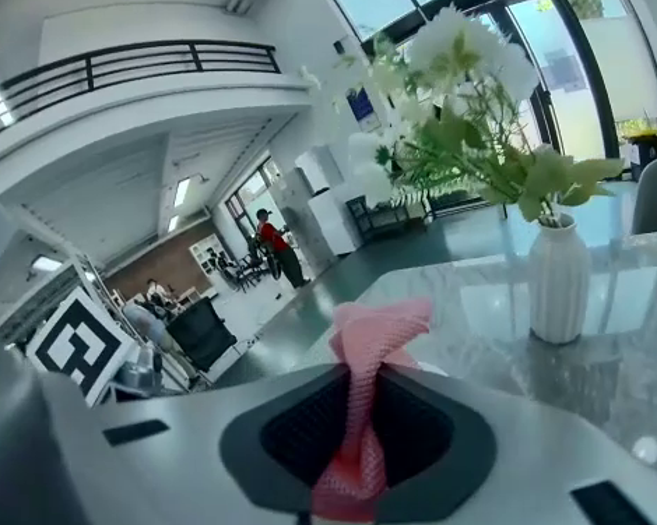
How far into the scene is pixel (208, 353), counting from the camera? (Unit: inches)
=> About 69.8 inches
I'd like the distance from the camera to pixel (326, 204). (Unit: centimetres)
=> About 295.4 centimetres
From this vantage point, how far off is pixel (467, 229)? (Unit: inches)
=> About 75.5 inches
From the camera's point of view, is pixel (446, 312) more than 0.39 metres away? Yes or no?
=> No
